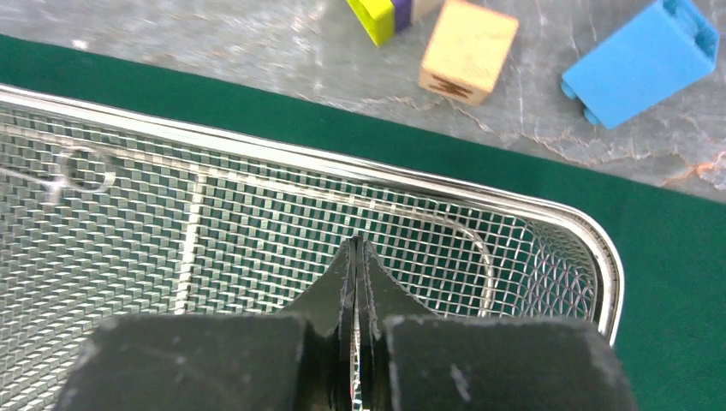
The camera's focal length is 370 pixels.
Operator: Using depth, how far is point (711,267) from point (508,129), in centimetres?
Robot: 11.1
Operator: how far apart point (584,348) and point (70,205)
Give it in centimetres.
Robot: 23.8
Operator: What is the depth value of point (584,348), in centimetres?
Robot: 3.2
